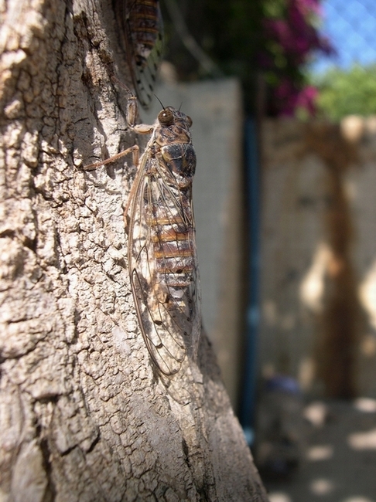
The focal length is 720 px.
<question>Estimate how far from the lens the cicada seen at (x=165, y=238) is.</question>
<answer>121 mm</answer>
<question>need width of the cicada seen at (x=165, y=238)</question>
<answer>11 mm</answer>
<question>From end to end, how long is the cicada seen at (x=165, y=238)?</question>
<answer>43 mm</answer>
